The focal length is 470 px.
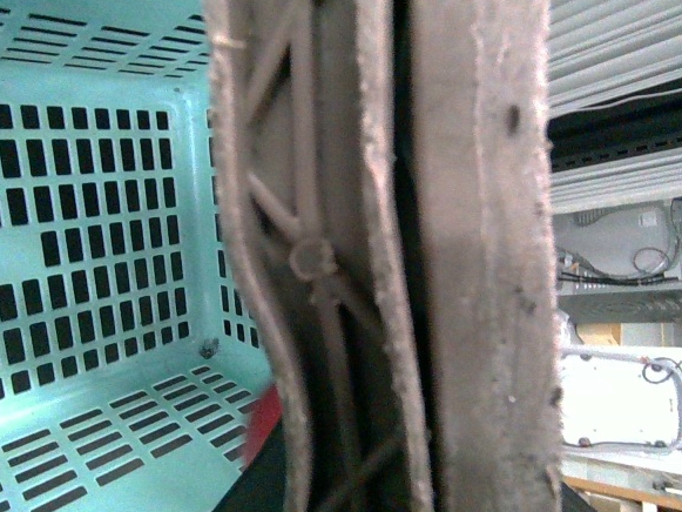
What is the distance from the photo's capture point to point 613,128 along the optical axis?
0.697 meters

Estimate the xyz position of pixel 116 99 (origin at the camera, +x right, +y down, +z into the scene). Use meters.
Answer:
(-0.136, -0.095, 0.279)

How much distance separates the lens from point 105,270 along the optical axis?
0.290 metres

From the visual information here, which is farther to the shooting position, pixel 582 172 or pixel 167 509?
pixel 582 172

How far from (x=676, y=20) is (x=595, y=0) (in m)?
0.096

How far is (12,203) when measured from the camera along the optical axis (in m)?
0.253

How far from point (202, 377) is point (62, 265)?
0.399ft

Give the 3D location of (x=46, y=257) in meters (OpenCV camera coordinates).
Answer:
(-0.172, 0.001, 0.268)

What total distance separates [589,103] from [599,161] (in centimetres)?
8.9

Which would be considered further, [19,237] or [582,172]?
[582,172]

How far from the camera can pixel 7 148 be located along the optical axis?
0.244 metres

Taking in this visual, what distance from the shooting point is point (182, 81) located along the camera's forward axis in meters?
0.295

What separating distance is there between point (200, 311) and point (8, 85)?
183 millimetres

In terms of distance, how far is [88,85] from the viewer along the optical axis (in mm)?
264

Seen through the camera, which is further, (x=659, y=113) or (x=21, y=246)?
(x=659, y=113)

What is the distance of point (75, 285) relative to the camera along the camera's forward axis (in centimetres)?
28.0

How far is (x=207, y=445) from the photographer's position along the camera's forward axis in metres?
0.270

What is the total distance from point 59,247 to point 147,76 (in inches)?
4.48

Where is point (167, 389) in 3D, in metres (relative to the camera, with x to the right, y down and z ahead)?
(-0.121, 0.093, 0.322)

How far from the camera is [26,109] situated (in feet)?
0.813

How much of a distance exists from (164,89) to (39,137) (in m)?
0.081
